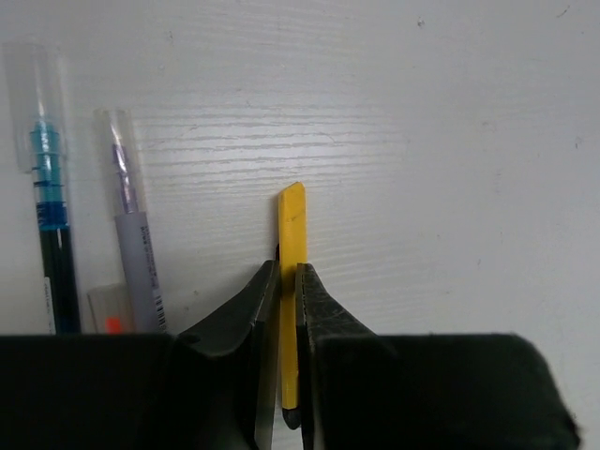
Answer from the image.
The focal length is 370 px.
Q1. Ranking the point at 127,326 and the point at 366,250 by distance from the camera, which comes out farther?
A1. the point at 366,250

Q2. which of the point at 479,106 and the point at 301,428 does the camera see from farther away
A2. the point at 479,106

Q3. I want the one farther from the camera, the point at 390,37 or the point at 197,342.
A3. the point at 390,37

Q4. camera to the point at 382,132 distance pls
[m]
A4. 0.17 meters

